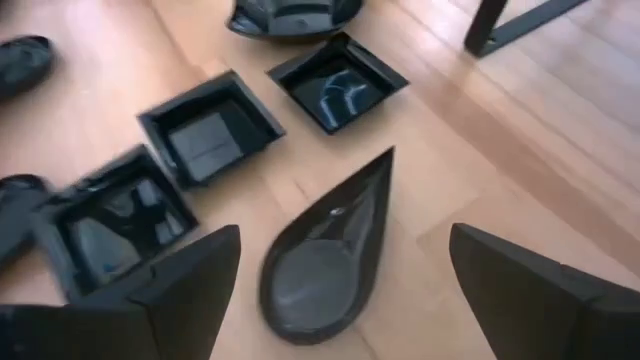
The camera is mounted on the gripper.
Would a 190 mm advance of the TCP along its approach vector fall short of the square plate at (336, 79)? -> no
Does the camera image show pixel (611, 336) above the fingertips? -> no
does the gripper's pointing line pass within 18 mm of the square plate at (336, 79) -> no
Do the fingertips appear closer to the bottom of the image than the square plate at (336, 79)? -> yes
